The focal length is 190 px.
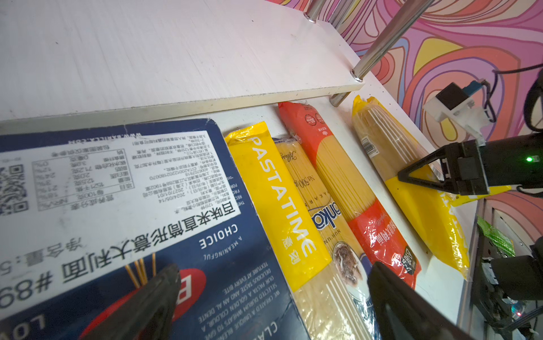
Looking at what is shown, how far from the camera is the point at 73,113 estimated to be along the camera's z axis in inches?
4.70

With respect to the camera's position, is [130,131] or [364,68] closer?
[130,131]

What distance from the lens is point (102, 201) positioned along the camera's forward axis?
0.096 m

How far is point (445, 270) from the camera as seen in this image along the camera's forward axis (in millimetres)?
326

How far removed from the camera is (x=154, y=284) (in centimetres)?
7.9

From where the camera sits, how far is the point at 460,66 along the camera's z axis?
0.541m

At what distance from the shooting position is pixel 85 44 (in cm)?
14.5

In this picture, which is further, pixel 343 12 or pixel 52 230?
pixel 343 12

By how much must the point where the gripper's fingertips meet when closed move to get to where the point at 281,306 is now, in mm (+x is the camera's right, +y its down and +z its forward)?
(5, 30, 21)

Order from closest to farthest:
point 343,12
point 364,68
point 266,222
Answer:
point 266,222 < point 364,68 < point 343,12

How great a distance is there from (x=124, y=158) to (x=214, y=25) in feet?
0.667

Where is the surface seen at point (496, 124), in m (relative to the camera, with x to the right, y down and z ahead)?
(0.621, -0.109, 0.526)

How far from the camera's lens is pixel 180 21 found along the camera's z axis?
20.8cm

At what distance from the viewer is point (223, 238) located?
0.117 meters

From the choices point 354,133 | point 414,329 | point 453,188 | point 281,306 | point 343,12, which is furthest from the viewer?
point 343,12

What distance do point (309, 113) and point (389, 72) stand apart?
21.82 inches

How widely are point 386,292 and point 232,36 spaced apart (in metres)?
0.279

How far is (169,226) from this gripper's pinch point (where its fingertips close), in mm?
61

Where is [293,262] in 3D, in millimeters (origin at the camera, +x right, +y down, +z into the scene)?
(18, 79, 166)

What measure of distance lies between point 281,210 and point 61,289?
0.143m

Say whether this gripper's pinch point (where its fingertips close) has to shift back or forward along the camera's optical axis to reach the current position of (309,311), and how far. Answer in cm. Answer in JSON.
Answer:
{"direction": "forward", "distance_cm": 5.7}

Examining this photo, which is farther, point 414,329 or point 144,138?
point 144,138

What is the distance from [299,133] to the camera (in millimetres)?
282

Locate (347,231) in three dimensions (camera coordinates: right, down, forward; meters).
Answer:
(0.092, 0.075, 0.234)

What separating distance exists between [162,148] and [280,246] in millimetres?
118

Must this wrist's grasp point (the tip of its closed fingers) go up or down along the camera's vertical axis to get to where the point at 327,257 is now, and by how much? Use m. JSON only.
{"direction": "down", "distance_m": 0.032}

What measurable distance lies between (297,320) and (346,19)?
2.938 feet
